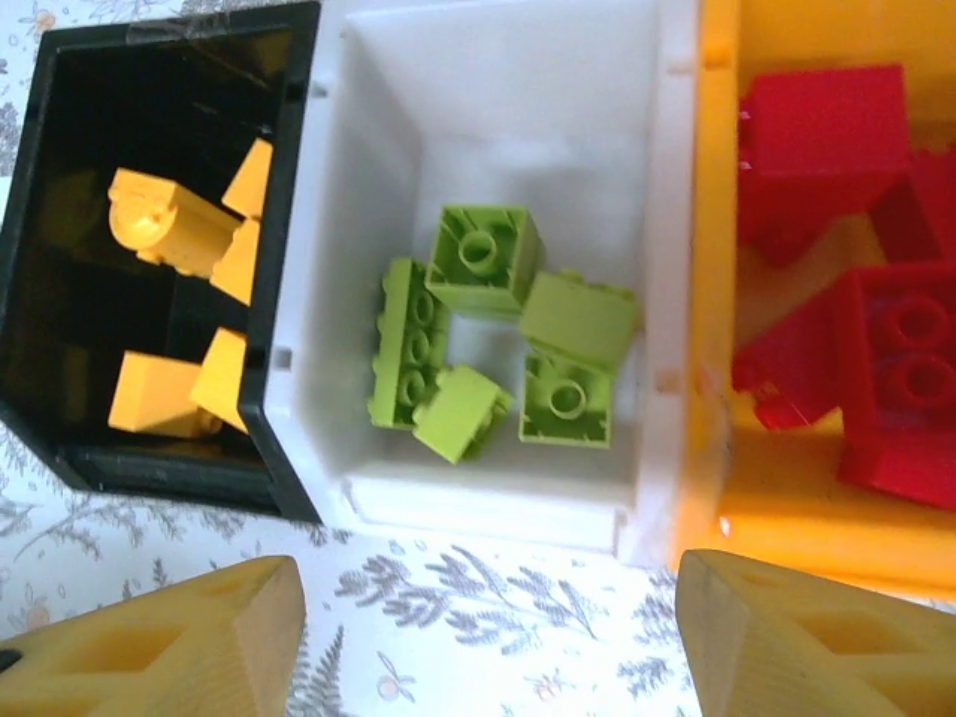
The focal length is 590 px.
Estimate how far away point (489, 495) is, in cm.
18.9
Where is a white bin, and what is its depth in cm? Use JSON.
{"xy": [545, 105], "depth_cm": 22.3}
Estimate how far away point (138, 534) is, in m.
0.27
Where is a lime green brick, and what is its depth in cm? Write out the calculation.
Position in the image: (578, 321)
Edges: (526, 301), (632, 337)
Span in the image = sqrt((632 - 526)^2 + (337 - 301)^2) = 112 px
Physical span ≈ 3.2 cm
Distance from the camera = focal length * physical span / span in the image = 590 * 3.2 / 112 = 16.9 cm
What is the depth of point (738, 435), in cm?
21.0
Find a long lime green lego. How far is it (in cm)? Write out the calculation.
Position in the image: (413, 321)
Edges: (400, 427), (421, 264)
Span in the image = sqrt((421 - 400)^2 + (427 - 264)^2) = 164 px
Physical span ≈ 6.3 cm
Distance from the camera = focal length * physical span / span in the image = 590 * 6.3 / 164 = 22.7 cm
